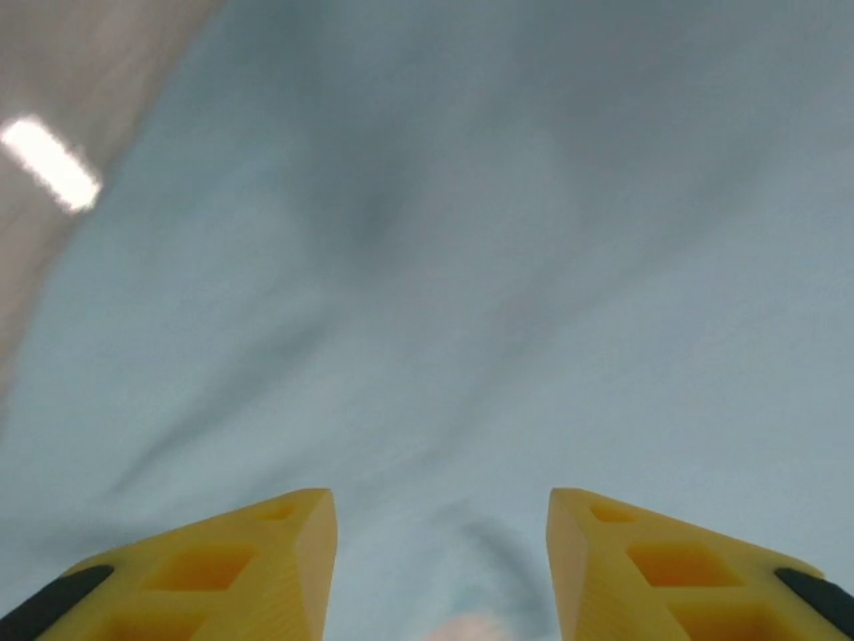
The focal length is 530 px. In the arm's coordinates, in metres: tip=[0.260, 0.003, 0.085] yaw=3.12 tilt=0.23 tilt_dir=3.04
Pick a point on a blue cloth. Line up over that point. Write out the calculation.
Blue cloth: pixel (434, 261)
Going straight down, the gripper lands at: (384, 331)
Error right in the image ~ 0.015 m
Error up in the image ~ 0.021 m
Image right, in the arm's axes = (cos(yaw), sin(yaw)) = (cos(3.12), sin(3.12)) = (-1.000, 0.022)
Image up, in the arm's axes = (-sin(yaw), cos(yaw)) = (-0.022, -1.000)
Move = error right * image right + error up * image up = 0.015 * (-1.000, 0.022) + 0.021 * (-0.022, -1.000) = (-0.015, -0.021) m
New position = tip + move = (0.260, 0.003) + (-0.015, -0.021) = (0.245, -0.018) m
Length of the move = sqrt((-0.015)**2 + (-0.021)**2) = 0.026 m
Lined up to begin with (within 0.02 m)? 0.026 >= 0.02, so no
